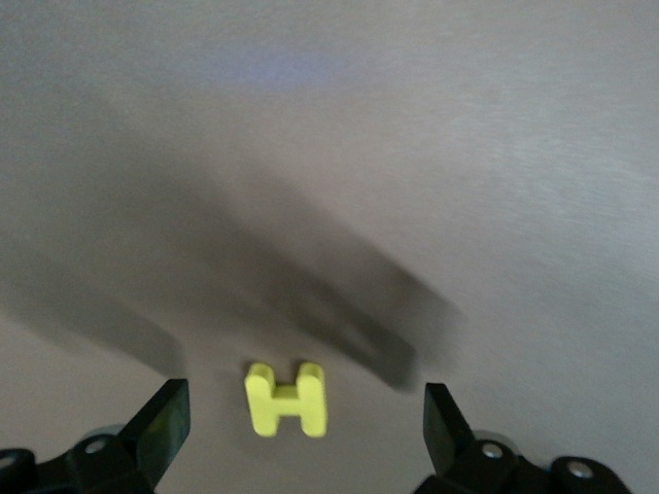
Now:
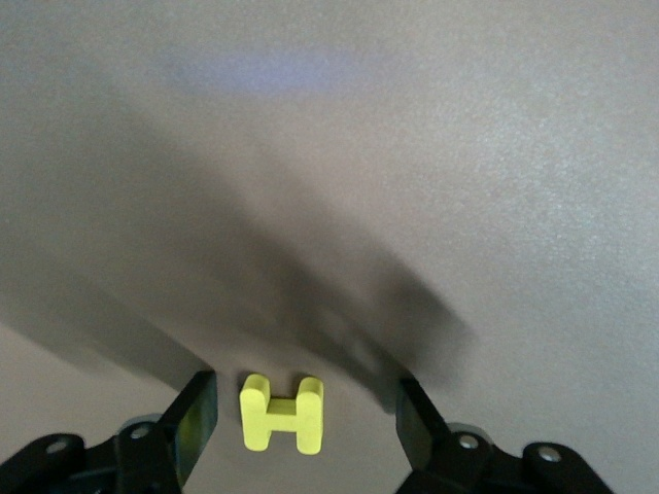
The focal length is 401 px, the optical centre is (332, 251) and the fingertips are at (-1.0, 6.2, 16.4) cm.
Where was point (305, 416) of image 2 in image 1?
[307, 400]
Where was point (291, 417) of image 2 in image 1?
[295, 401]
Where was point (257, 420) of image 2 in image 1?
[264, 406]
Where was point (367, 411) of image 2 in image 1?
[369, 393]
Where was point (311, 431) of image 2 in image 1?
[315, 415]
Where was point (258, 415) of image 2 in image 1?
[264, 401]
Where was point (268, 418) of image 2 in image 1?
[273, 403]
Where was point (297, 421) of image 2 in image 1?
[300, 405]
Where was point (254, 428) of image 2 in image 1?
[261, 414]
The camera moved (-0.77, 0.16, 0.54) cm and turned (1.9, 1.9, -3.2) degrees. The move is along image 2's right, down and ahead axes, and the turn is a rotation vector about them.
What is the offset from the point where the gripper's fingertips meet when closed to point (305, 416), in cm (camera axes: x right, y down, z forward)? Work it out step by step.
Match in image 1: (307, 400)
Lens distortion: small
Without the rotation = (307, 400) rotated by (-1.9, -1.9, 3.2) degrees = (284, 414)
Disparity in x = 284 - 305 = -21 px
Pixels from centre = 284 - 332 = -48 px
Depth = (focal length · move right - pixels from centre · move ahead) / disparity = (401 · (-0.77) - (-48) · 0.54) / (-21) = (-308.77 - (-25.92)) / (-21) = -282.85 / (-21) = 13.5 cm
Right of the camera = (x - centre x) · depth / focal length = (305 - 332) · 13.5 / 401 = -0.9 cm
Down from the camera = (y - centre y) · depth / focal length = (416 - 251) · 13.5 / 401 = 5.6 cm
Offset = (right, down, depth) - fingertips = (-0.9, 5.6, 13.5) - (-1.0, 6.2, 16.4) = (0.1, -0.6, -2.9) cm
Between the fingers? maybe
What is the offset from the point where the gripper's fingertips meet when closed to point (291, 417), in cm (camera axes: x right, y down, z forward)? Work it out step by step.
Match in image 1: (295, 401)
Lens distortion: small
Without the rotation = (295, 401) rotated by (-1.9, -1.9, 3.2) degrees = (272, 414)
Disparity in x = 272 - 291 = -19 px
Pixels from centre = 272 - 332 = -60 px
Depth = (focal length · move right - pixels from centre · move ahead) / disparity = (401 · (-0.77) - (-60) · 0.54) / (-19) = (-308.77 - (-32.4)) / (-19) = -276.37 / (-19) = 14.5 cm
Right of the camera = (x - centre x) · depth / focal length = (291 - 332) · 14.5 / 401 = -1.5 cm
Down from the camera = (y - centre y) · depth / focal length = (417 - 251) · 14.5 / 401 = 6.0 cm
Offset = (right, down, depth) - fingertips = (-1.5, 6.0, 14.5) - (-1.0, 6.2, 16.4) = (-0.5, -0.2, -1.9) cm
Between the fingers? yes
